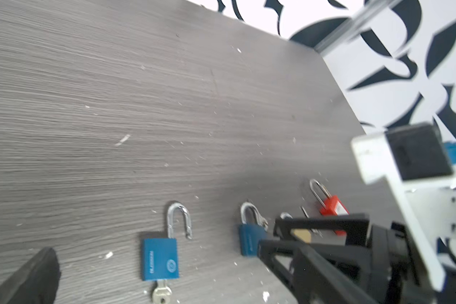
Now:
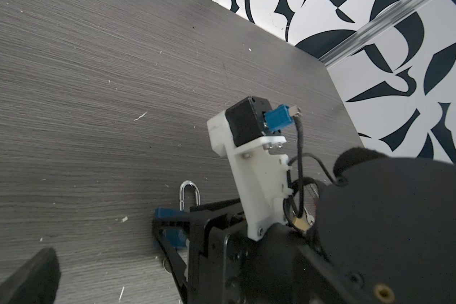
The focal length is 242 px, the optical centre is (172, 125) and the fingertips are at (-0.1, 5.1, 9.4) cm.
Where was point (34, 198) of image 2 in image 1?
[8, 247]
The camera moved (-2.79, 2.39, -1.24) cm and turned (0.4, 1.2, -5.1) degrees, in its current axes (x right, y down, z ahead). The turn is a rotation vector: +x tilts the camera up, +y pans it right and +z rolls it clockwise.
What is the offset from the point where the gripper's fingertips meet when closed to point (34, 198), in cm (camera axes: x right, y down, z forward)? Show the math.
Same point in image 1: (8, 247)
Lens distortion: small
Corrected for the turn = (8, 247) rotated by (-0.4, -1.2, 5.1) degrees = (-11, 235)
Shift in x = -11 - 34 = -45 px
Pixels from centre = -11 - 172 = -183 px
Depth = (focal length * move right - pixels from centre * move ahead) / shift = (242 * (-2.79) - (-183) * (-1.24)) / (-45) = (-675.18 - 226.92) / (-45) = -902.1 / (-45) = 20.0 cm
Right of the camera ~ -11.5 cm
Down from the camera ~ 5.7 cm
From the fingertips = (right, down, depth) - fingertips = (-11.5, 5.7, 20.0) - (-0.1, 5.1, 9.4) = (-11.4, 0.6, 10.6) cm
Between the fingers? no
